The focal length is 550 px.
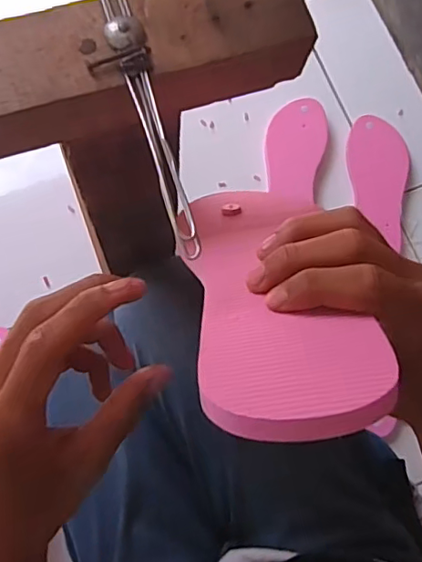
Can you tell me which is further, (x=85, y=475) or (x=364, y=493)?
(x=364, y=493)

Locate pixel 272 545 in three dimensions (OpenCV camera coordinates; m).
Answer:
(0.053, 0.225, 0.485)

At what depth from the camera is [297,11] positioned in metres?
0.286

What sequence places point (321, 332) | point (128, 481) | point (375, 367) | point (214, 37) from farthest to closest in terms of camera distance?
point (128, 481) → point (214, 37) → point (321, 332) → point (375, 367)

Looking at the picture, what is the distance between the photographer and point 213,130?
2.909 feet

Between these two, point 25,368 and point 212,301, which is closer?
point 25,368

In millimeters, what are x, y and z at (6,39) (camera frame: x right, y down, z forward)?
(-102, -121, 272)

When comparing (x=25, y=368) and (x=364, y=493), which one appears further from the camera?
(x=364, y=493)

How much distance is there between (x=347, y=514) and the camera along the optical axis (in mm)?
480

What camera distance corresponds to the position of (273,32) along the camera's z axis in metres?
0.285

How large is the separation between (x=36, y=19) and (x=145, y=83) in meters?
0.067

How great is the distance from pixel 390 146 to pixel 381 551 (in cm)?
59.8

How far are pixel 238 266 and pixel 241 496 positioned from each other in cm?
27.7

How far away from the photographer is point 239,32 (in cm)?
28.4

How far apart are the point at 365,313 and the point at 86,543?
0.393 metres

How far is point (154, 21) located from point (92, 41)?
0.110 feet

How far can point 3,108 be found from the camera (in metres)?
0.266

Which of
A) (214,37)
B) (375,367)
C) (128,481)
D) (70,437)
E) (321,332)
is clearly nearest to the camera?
(375,367)

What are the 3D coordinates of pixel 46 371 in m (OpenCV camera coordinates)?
(-0.072, 0.039, 0.244)

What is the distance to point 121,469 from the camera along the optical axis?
49.9 cm

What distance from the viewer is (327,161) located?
86.8 cm

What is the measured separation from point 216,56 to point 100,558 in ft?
1.404

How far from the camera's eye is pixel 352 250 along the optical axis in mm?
248
